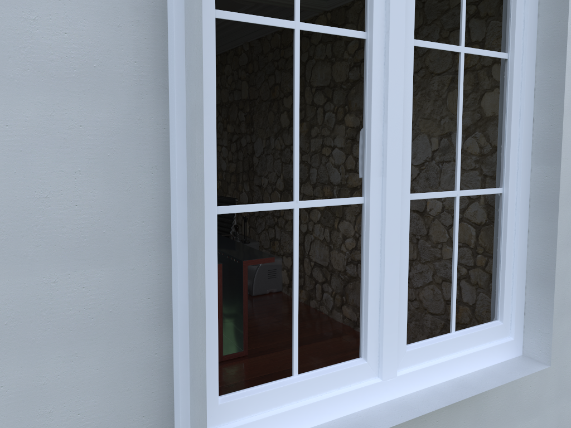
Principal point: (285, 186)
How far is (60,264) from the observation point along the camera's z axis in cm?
130

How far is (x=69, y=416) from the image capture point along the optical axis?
134cm

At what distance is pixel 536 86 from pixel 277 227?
360cm

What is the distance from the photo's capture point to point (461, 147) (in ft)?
10.5

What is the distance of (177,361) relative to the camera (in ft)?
4.47

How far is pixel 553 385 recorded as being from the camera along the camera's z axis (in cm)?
253

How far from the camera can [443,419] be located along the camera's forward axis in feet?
6.95

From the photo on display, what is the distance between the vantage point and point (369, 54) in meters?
1.63

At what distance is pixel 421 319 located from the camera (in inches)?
141

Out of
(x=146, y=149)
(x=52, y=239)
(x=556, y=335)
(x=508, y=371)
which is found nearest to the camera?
(x=52, y=239)

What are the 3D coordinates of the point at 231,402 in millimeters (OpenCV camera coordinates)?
(-160, 636, 1451)

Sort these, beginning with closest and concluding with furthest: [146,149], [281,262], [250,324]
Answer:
[146,149]
[250,324]
[281,262]

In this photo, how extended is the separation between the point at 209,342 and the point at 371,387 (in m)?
0.65

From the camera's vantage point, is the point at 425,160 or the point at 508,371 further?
the point at 425,160

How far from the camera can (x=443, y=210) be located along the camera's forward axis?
337cm

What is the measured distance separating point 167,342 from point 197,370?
20cm

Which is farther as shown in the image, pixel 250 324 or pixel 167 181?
pixel 250 324

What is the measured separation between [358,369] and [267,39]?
4340mm

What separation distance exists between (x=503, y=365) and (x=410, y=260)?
64.1 inches

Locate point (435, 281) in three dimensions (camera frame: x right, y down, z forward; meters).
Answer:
(1.05, 0.66, 3.44)

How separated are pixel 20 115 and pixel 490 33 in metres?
2.69

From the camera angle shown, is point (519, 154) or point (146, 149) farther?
point (519, 154)

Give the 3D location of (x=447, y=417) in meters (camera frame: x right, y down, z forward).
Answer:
(0.70, 1.00, 2.13)
